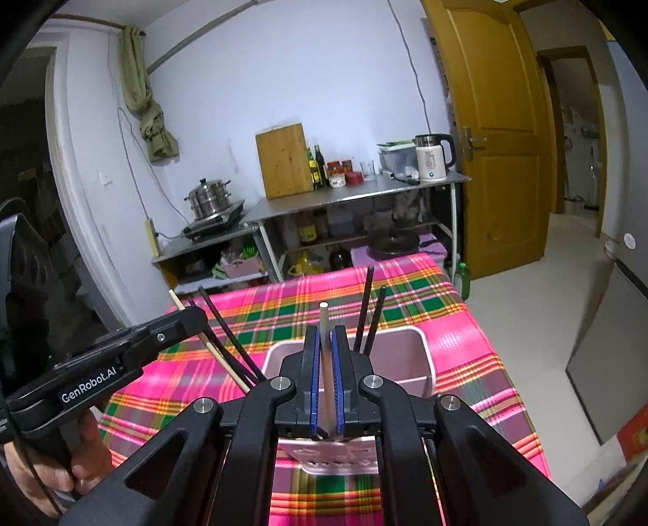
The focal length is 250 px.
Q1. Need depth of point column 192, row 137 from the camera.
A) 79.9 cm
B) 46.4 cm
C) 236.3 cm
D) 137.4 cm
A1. D

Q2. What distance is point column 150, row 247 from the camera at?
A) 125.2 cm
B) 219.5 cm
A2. A

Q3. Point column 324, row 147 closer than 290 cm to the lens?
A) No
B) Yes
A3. B

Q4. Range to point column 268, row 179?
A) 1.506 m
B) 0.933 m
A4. A

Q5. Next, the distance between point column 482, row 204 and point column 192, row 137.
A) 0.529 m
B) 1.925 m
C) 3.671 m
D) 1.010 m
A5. B

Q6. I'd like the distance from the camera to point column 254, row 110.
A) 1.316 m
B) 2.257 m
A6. A

